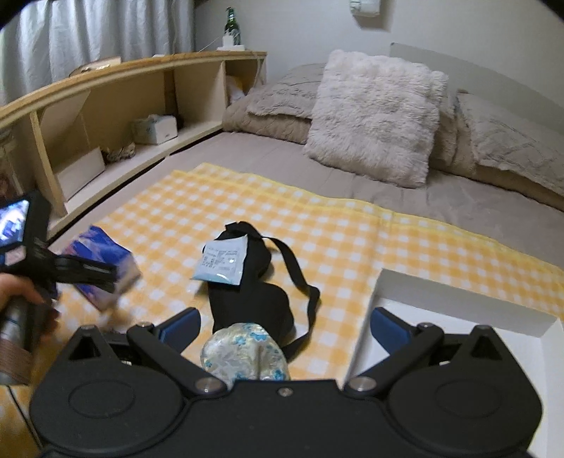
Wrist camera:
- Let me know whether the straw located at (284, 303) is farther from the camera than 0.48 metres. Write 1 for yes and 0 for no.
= Not in this picture.
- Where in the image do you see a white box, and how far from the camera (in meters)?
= (435, 313), 0.316 metres
